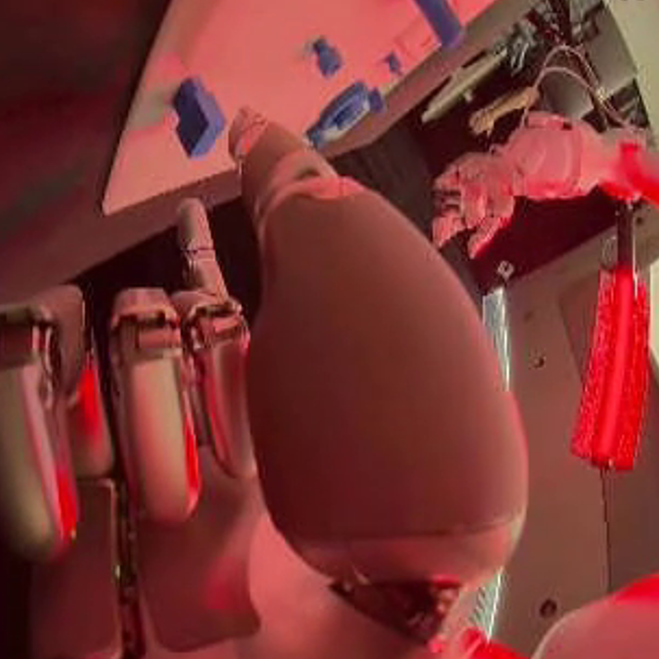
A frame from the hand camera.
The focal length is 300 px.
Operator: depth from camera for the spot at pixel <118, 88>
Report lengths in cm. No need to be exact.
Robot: 8 centimetres, roughly.
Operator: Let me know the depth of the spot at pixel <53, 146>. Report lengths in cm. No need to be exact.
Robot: Roughly 7 centimetres from the viewpoint.
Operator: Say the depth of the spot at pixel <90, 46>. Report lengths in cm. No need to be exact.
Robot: 5 centimetres, roughly.
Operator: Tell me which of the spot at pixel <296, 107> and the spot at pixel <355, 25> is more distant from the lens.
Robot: The spot at pixel <296, 107> is further away.
